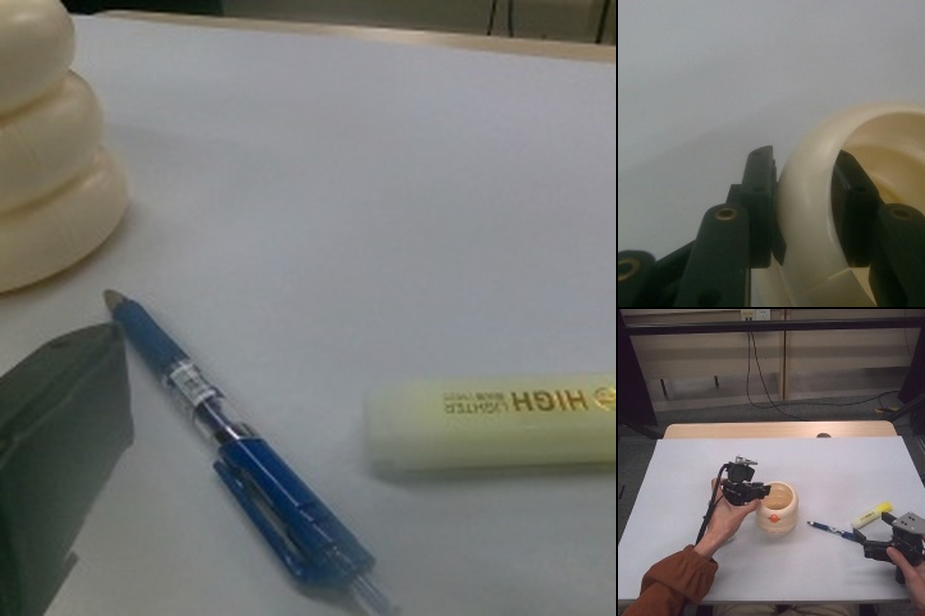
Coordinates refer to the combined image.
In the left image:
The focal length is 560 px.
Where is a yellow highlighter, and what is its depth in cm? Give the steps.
Pixel: (501, 422)
Edges: (501, 378), (505, 466)
Size in pixels = sqrt((505 - 501)^2 + (466 - 378)^2) = 88 px
Real size: about 2.2 cm
Depth = focal length * real size / size in pixels = 560 * 2.2 / 88 = 14.0 cm
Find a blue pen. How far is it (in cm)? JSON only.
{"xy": [237, 437], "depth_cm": 14.7}
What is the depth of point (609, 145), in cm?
27.1
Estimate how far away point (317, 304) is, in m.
0.200
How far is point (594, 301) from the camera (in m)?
0.190
